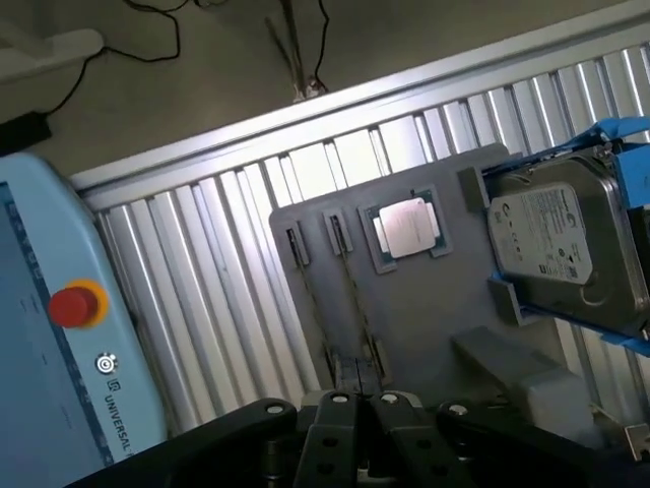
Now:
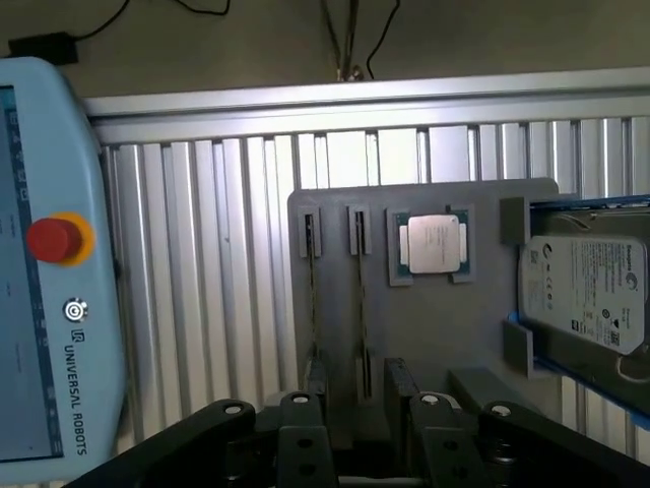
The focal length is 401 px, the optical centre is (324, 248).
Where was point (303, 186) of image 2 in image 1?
[280, 205]
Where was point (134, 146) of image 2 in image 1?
[123, 207]
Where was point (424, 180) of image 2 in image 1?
[386, 172]
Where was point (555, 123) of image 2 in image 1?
[490, 93]
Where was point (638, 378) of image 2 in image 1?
[597, 301]
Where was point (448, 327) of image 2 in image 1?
[440, 298]
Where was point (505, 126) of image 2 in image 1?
[446, 107]
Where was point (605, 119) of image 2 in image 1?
[534, 77]
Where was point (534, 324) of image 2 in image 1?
[513, 277]
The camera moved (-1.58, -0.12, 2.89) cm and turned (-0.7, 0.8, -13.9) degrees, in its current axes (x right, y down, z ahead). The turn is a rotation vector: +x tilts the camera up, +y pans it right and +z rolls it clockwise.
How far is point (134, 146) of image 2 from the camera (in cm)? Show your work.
Same point in image 1: (123, 207)
Lens distortion: small
With the camera's turn undone = (123, 207) rotated by (0.7, -0.8, 13.9) degrees = (132, 154)
Shift in y = 154 − 146 = 8 px, too small to triangulate
Depth by eye ≈ 31.0 cm
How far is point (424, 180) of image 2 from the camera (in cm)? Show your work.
Same point in image 1: (386, 172)
Lens distortion: small
With the camera's turn undone = (386, 172) rotated by (0.7, -0.8, 13.9) degrees = (397, 184)
Shift in x = 397 − 424 = -27 px
Pixels from centre = 397 − 324 = 73 px
Depth = (focal length × move right − pixels from centre × move ahead) / shift = (401 × (-1.58) − 73 × 2.89) / (-27) = (-633.58 − 210.97) / (-27) = -844.55 / (-27) = 31.3 cm
